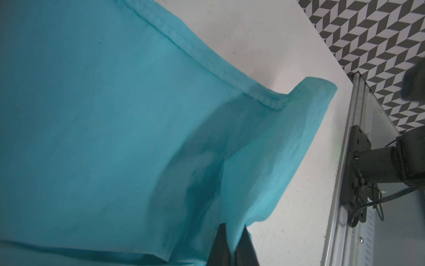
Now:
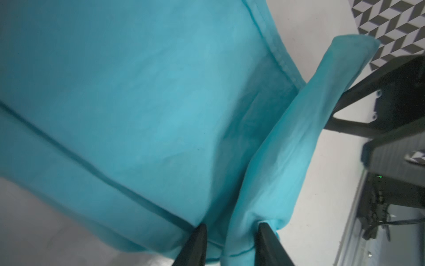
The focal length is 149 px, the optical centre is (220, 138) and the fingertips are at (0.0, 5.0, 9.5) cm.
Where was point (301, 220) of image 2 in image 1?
[275, 227]
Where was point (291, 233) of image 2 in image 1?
[265, 244]
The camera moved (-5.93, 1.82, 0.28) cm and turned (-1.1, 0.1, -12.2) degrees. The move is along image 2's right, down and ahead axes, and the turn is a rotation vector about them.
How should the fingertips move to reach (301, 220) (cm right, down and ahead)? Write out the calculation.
Match in image 1: (275, 227)
Lens distortion: small
Corrected for the turn = (275, 227) rotated by (1.1, -0.1, 12.2) degrees = (255, 233)
Disparity in x = 255 − 301 = -46 px
Pixels from centre = 255 − 220 = 35 px
Depth = (focal length × move right − pixels from centre × move ahead) / disparity = (149 × (-5.93) − 35 × 0.28) / (-46) = (-883.57 − 9.8) / (-46) = -893.37 / (-46) = 19.4 cm
Right of the camera ≈ 10.5 cm
Down from the camera ≈ 9.9 cm
From the fingertips = (right, down, depth) − fingertips = (10.5, 9.9, 19.4) − (0.0, 5.0, 9.5) = (10.5, 4.9, 9.9) cm
Is that point where the fingertips would close? no
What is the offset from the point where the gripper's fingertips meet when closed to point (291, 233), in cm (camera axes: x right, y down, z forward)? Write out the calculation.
Match in image 1: (265, 244)
Lens distortion: small
Corrected for the turn = (265, 244) rotated by (1.1, -0.1, 12.2) degrees = (241, 247)
Disparity in x = 241 − 291 = -50 px
Pixels from centre = 241 − 220 = 21 px
Depth = (focal length × move right − pixels from centre × move ahead) / disparity = (149 × (-5.93) − 21 × 0.28) / (-50) = (-883.57 − 5.88) / (-50) = -889.45 / (-50) = 17.8 cm
Right of the camera ≈ 8.4 cm
Down from the camera ≈ 10.6 cm
From the fingertips = (right, down, depth) − fingertips = (8.4, 10.6, 17.8) − (0.0, 5.0, 9.5) = (8.4, 5.6, 8.3) cm
Is that point where the fingertips would close? no
